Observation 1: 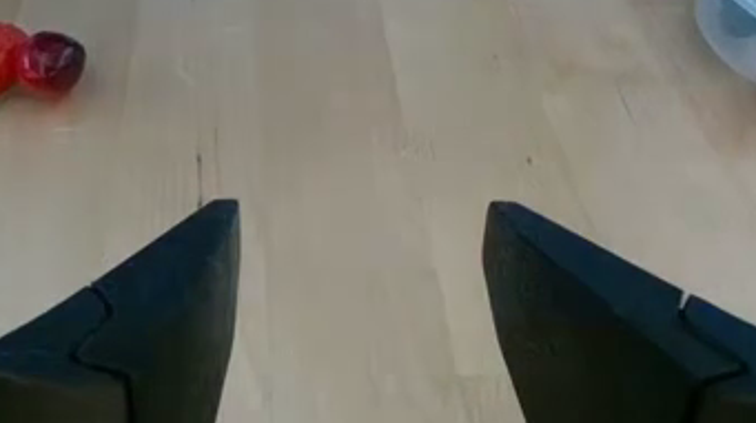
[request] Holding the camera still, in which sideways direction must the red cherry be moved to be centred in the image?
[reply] right
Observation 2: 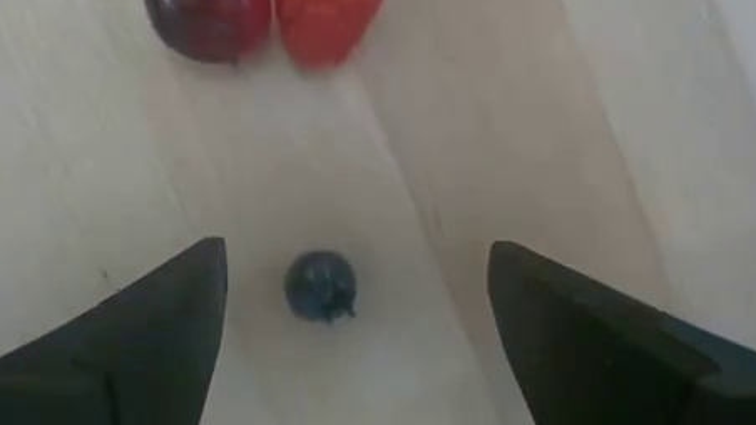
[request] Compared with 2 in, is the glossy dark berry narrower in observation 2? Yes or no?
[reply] yes
